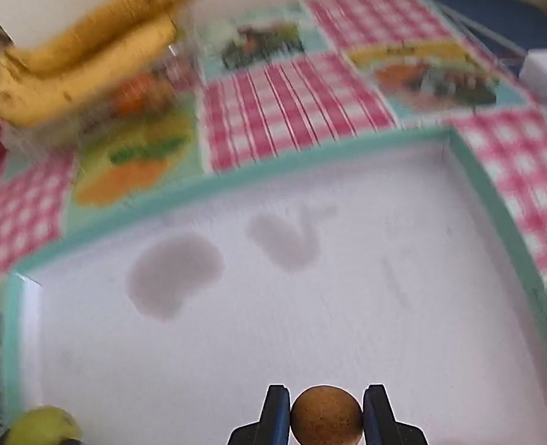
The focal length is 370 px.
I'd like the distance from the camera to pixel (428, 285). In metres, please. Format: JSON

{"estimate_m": 0.171}

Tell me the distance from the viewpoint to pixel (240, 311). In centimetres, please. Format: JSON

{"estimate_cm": 18.3}

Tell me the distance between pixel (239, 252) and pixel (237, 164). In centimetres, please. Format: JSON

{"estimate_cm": 6.2}

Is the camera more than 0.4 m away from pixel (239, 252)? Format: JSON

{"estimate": false}

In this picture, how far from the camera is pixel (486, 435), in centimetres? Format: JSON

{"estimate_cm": 12.7}

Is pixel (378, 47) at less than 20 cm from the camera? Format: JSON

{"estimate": false}

